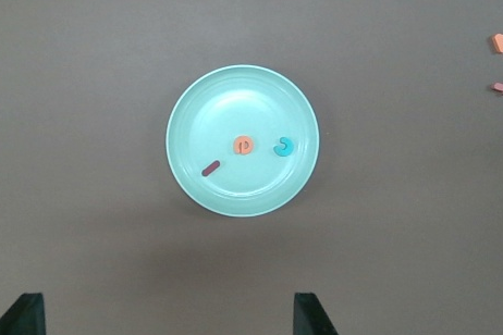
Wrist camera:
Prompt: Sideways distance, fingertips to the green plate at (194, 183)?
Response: Right by 0.2 inches.

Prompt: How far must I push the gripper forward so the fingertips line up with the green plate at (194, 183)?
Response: Approximately 15.5 inches.

